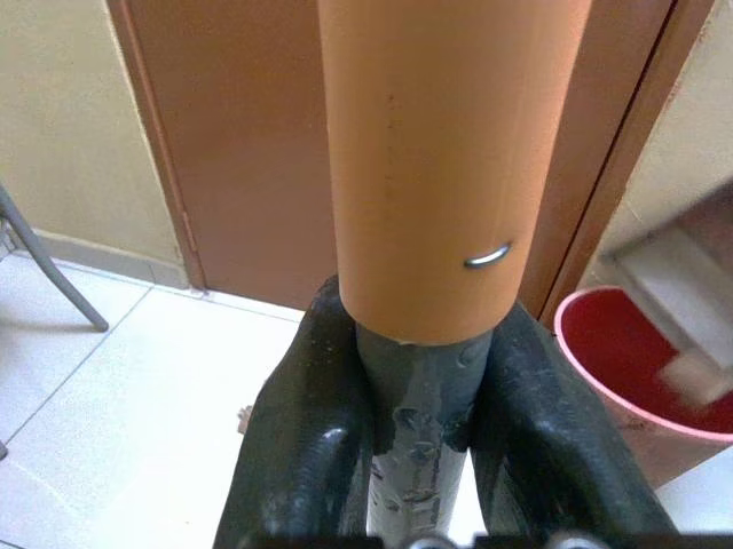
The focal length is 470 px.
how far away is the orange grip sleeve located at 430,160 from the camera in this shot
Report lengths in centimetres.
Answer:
Roughly 6.0 centimetres.
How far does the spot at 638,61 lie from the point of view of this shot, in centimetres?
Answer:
Roughly 60.2 centimetres.
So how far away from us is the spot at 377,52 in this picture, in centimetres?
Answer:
Roughly 5.6 centimetres.
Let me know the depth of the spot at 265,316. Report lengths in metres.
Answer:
Roughly 1.085 metres.
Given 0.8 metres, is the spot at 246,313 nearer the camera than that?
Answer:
No.
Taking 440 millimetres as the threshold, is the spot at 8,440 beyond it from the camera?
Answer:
Yes.
